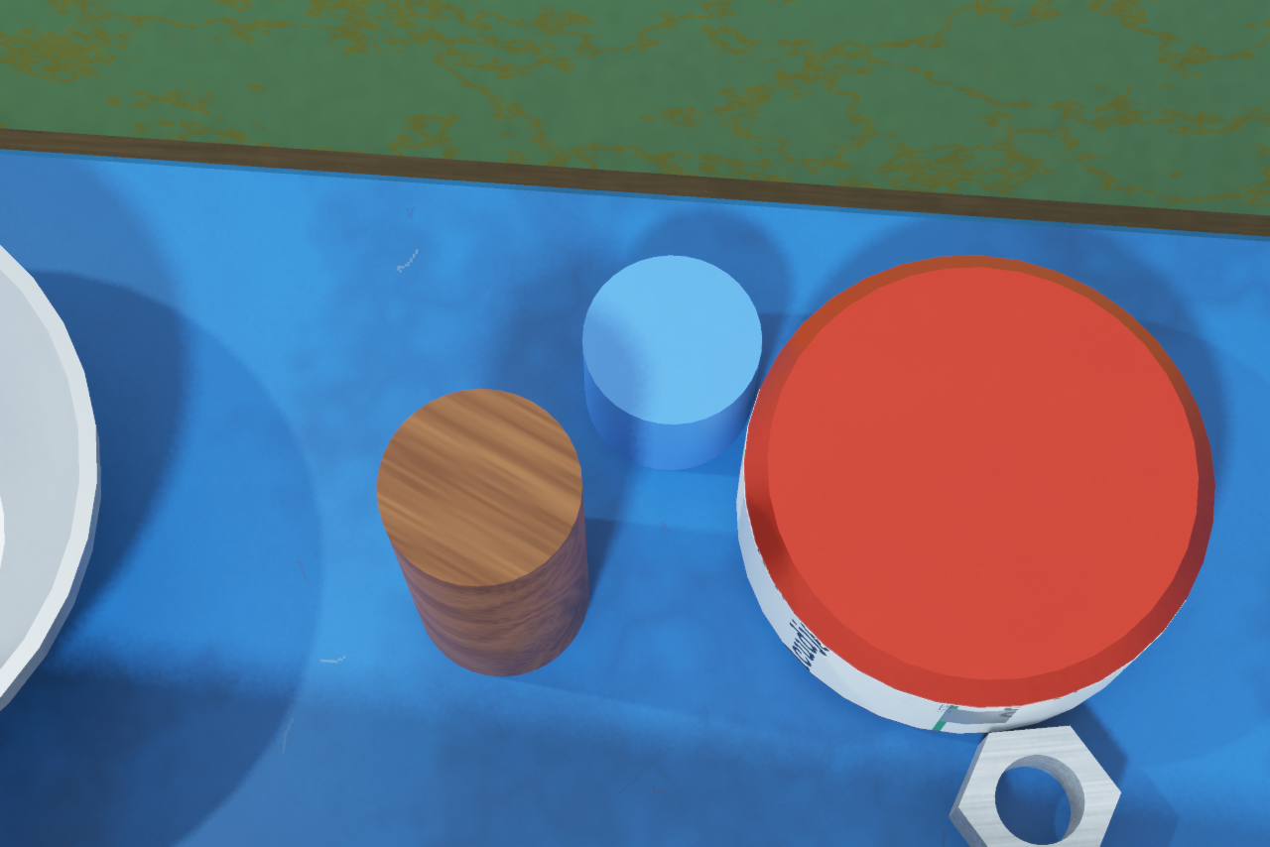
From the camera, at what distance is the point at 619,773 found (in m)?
0.416

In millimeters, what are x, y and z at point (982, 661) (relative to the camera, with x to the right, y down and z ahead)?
(60, 41, 388)

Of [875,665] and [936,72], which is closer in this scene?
[875,665]

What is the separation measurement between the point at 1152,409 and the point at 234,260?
7.17 inches

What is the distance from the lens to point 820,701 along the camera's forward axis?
421 mm

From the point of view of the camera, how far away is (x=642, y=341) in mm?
411

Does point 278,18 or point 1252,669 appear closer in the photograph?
point 1252,669

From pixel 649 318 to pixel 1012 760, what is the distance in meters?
0.104

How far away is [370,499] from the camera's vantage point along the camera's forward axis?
43.2 centimetres

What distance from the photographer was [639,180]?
1281 millimetres

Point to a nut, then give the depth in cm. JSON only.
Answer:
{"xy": [1047, 757], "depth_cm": 40.5}

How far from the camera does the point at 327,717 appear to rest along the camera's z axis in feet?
1.376

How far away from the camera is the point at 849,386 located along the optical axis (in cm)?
40.3

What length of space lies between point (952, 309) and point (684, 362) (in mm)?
50

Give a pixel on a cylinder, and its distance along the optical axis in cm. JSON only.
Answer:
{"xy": [488, 529], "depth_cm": 35.5}

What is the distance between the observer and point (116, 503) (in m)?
0.432

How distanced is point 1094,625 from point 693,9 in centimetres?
74.5

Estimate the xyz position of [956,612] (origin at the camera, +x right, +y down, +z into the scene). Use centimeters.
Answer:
(5.6, 3.3, 39.0)

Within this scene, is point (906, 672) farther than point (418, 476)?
Yes
